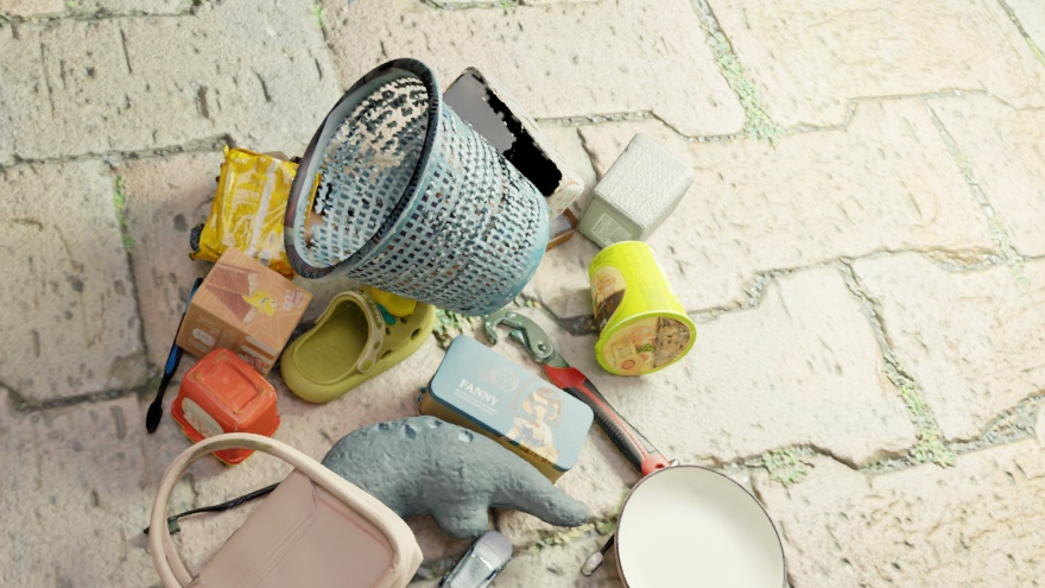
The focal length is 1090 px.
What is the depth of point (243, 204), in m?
1.08
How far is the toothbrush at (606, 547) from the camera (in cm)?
114.1
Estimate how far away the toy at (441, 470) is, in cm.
104.3
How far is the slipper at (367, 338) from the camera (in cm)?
111.9
